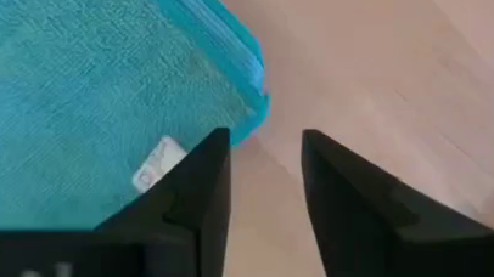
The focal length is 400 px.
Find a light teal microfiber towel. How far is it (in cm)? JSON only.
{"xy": [49, 50], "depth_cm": 15.1}
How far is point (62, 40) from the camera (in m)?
0.151
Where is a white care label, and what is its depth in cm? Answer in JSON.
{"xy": [168, 153], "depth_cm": 16.0}
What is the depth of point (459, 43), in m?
0.168
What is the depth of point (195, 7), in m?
0.153
